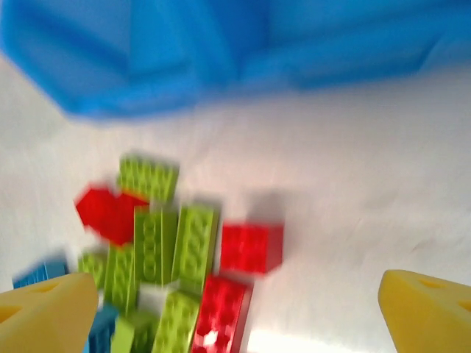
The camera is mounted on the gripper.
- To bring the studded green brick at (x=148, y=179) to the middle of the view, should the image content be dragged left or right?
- right
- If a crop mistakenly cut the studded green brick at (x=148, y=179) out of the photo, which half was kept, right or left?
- right
